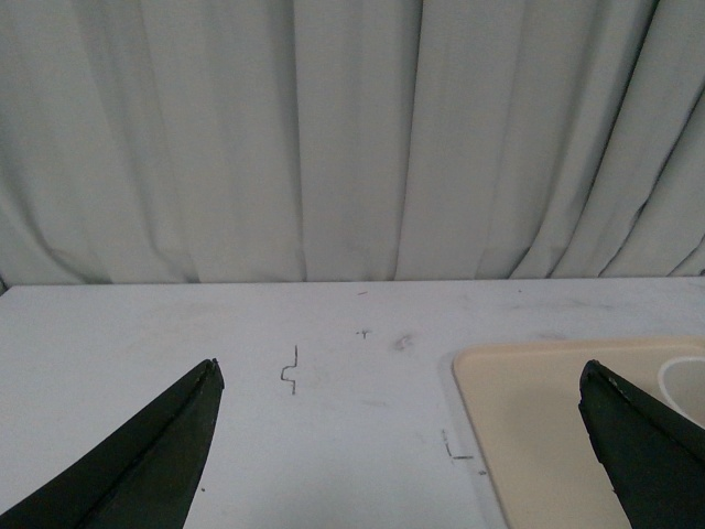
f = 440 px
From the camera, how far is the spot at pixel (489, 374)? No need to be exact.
45 cm
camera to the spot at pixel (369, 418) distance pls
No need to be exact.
40 cm
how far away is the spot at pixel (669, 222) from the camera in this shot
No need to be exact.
54 cm
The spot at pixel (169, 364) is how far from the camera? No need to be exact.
46 cm
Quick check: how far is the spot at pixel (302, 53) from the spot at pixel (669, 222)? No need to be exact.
48 cm
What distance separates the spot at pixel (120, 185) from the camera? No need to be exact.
48 cm
